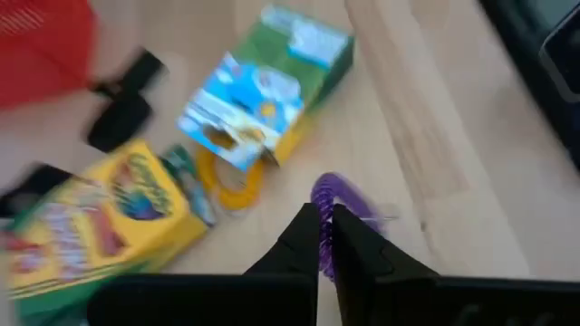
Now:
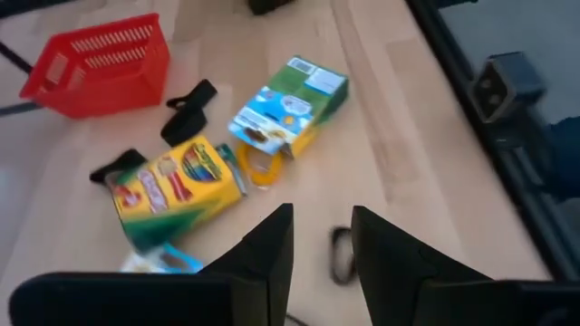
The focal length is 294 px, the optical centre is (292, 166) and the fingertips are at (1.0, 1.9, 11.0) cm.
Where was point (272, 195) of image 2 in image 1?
[250, 220]
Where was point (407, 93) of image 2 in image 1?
[437, 54]
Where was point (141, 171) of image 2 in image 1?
[51, 205]
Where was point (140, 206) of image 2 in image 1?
[44, 268]
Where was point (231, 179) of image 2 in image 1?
[187, 211]
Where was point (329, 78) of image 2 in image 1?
[325, 42]
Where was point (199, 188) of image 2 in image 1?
[138, 231]
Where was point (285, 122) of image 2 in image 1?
[263, 114]
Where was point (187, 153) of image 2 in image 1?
[119, 171]
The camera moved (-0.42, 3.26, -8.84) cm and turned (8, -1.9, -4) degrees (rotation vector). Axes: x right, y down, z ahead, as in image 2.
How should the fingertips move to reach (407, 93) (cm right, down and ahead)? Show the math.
Same point in image 1: (437, 54)
Lens distortion: small
Without the rotation = (437, 54) rotated by (-8, 1.9, 4) degrees = (449, 108)
Parallax in x = 449 - 407 = 42 px
Pixels from centre = 449 - 292 = 157 px
Depth = (focal length · move right - pixels from centre · move ahead) / parallax = (294 · (-0.42) - 157 · (-8.84)) / 42 = (-123.48 - (-1387.88)) / 42 = 1264.4 / 42 = 30.1 cm
Right of the camera = (x - centre x) · depth / focal length = (407 - 292) · 30.1 / 294 = 11.8 cm
Down from the camera = (y - centre y) · depth / focal length = (93 - 166) · 30.1 / 294 = -7.5 cm
From the fingertips = (right, down, depth) - fingertips = (11.8, -7.5, 30.1) - (1.0, 1.9, 11.0) = (10.8, -9.4, 19.1) cm
Would closing now pinch that exact spot? no
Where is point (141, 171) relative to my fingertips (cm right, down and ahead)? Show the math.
Same point in image 1: (51, 205)
Lens distortion: small
Without the rotation = (51, 205) rotated by (-8, 1.9, 4) degrees = (58, 229)
Parallax in x = 58 - 141 = -83 px
Pixels from centre = 58 - 292 = -234 px
Depth = (focal length · move right - pixels from centre · move ahead) / parallax = (294 · (-0.42) - (-234) · (-8.84)) / (-83) = (-123.48 - 2068.56) / (-83) = -2192.04 / (-83) = 26.4 cm
Right of the camera = (x - centre x) · depth / focal length = (141 - 292) · 26.4 / 294 = -13.6 cm
Down from the camera = (y - centre y) · depth / focal length = (171 - 166) · 26.4 / 294 = 0.4 cm
From the fingertips = (right, down, depth) - fingertips = (-13.6, 0.4, 26.4) - (1.0, 1.9, 11.0) = (-14.6, -1.5, 15.4) cm
Would closing now pinch that exact spot? no
